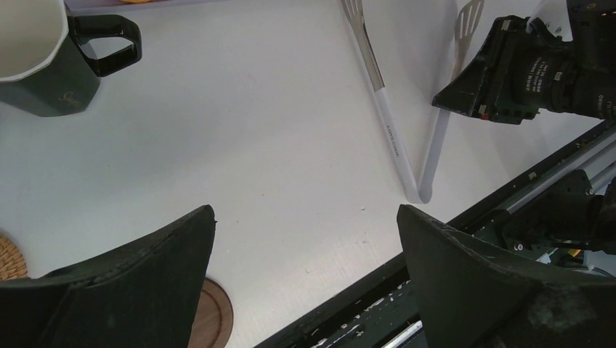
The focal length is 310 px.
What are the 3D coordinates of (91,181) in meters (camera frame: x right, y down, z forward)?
(-0.198, 0.006, 0.282)

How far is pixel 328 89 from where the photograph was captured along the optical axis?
365 millimetres

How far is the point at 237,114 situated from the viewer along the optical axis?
1.079 feet

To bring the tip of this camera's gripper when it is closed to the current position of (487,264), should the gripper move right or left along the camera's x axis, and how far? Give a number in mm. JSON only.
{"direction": "right", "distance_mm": 47}

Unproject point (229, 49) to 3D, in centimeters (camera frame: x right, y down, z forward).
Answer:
(-8.6, -13.5, 33.2)

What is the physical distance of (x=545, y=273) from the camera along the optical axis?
0.068 meters

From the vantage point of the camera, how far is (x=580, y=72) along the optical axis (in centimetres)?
25.6

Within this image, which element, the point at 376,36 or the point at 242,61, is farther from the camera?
the point at 376,36

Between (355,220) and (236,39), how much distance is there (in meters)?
0.241

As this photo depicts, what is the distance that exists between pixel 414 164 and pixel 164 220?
0.294 meters

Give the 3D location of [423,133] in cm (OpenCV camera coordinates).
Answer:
(14.7, -5.4, 40.2)

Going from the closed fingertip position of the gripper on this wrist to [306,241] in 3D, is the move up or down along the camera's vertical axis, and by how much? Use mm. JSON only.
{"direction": "down", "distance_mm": 54}

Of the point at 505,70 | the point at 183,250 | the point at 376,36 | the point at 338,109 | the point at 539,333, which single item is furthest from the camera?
the point at 376,36

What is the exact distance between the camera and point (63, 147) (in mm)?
277

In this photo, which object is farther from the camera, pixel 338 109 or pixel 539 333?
pixel 338 109

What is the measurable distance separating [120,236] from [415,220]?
0.889ft

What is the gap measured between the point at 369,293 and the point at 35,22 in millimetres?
370

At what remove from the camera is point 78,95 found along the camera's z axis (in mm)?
240

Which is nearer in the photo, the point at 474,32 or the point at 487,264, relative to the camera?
the point at 487,264

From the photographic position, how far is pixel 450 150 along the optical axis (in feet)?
1.359

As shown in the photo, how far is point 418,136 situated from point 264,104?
20.0cm

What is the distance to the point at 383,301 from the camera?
361 mm

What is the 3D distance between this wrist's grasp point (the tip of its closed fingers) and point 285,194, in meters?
0.190

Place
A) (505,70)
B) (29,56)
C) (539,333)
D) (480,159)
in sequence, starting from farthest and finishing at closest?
(480,159), (505,70), (29,56), (539,333)

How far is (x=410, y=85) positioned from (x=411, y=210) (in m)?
0.311

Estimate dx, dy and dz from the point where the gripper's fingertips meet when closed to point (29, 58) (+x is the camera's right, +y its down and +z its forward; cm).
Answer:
(-16.6, -8.8, 3.6)

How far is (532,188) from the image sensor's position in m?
0.452
